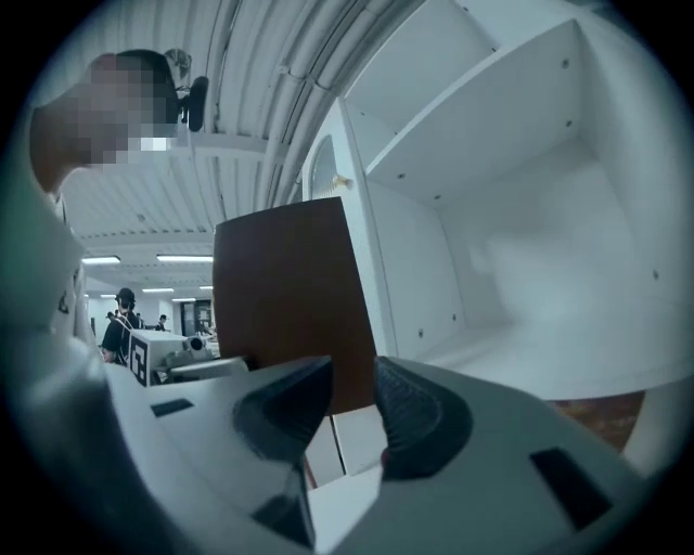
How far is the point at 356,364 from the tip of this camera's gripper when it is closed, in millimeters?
52

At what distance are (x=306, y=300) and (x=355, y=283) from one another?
4.9 centimetres

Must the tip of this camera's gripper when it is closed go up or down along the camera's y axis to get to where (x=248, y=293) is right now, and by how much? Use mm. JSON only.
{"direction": "up", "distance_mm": 37}

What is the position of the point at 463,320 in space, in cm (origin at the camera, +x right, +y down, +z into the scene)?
(25.9, 10.0, 32.4)

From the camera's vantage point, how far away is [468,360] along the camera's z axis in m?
0.178

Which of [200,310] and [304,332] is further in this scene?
[200,310]

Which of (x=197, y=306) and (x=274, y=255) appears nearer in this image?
(x=274, y=255)

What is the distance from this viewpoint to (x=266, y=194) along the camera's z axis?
1391 mm

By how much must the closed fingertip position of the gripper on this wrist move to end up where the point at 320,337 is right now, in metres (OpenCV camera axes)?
(-0.021, 0.005, 0.042)

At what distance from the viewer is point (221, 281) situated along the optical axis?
0.472 feet

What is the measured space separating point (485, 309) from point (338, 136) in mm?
498

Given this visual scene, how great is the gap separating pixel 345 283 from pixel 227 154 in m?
1.730

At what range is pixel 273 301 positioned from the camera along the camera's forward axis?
0.485ft

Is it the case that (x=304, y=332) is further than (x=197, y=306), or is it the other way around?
(x=197, y=306)

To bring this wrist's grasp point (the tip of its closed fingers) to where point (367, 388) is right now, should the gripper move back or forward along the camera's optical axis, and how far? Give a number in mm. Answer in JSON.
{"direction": "forward", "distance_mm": 30}

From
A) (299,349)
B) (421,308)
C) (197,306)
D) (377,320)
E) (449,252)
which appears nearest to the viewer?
(299,349)

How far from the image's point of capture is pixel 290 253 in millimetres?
152

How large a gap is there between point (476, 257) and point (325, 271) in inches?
13.31

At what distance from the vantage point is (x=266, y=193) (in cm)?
137.7

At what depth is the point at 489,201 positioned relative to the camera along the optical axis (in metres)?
0.266

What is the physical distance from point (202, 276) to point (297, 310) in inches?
194.78

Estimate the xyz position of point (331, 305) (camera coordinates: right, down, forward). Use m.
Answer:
(-0.018, 0.027, 0.153)

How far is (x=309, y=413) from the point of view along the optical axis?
0.075 m

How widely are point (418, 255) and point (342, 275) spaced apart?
0.172 metres

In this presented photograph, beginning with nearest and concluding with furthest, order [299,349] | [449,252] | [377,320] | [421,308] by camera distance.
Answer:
[299,349] < [377,320] < [421,308] < [449,252]

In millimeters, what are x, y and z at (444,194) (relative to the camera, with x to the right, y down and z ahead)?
(202, -177, 302)

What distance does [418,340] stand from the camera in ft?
0.733
